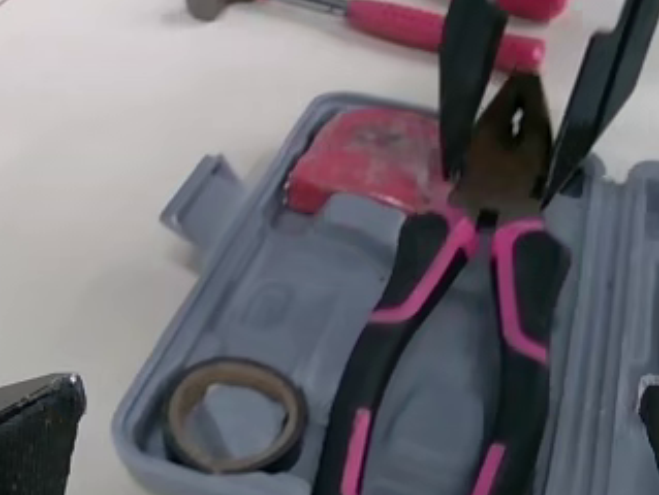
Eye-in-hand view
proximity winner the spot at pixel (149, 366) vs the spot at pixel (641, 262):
the spot at pixel (149, 366)
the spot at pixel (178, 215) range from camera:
26.9 centimeters
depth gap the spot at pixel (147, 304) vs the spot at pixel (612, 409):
3.7 centimeters
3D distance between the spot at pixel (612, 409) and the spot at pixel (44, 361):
17.6 centimeters
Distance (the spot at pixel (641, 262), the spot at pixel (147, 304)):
17.3 centimeters
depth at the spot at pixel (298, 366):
25.4 centimeters
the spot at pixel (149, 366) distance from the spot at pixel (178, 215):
5.6 centimeters
